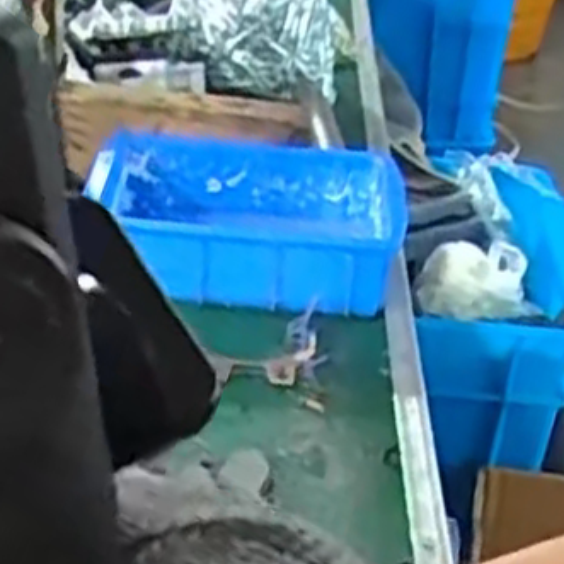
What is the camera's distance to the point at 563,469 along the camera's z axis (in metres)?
1.137

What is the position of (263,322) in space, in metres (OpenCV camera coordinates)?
(-0.012, 0.027, 0.747)

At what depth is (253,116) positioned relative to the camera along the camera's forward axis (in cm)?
86.4

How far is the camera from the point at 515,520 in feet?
3.377

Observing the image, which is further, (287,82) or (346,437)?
(287,82)

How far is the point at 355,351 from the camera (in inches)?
28.14

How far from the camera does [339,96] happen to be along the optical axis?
119.9 cm

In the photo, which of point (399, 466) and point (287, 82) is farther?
point (287, 82)

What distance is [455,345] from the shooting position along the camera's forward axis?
105.0 centimetres

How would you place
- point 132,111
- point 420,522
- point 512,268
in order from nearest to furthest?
1. point 420,522
2. point 132,111
3. point 512,268

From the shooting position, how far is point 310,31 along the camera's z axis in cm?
108.7

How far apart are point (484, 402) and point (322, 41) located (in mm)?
374

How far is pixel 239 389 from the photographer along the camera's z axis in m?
0.669

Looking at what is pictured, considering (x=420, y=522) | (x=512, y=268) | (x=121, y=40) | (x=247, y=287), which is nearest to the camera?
(x=420, y=522)

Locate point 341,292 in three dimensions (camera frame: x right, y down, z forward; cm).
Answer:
(3.9, 0.7, 75.7)

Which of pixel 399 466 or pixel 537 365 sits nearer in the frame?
pixel 399 466

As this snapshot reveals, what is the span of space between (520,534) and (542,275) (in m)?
0.285

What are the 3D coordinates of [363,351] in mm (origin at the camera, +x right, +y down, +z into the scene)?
(51, 44, 720)

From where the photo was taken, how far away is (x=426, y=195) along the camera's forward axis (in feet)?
4.232

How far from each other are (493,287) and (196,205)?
0.378m

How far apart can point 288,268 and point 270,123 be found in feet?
0.526

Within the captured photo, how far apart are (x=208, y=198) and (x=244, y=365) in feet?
0.722

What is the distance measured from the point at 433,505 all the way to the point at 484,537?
0.462 meters
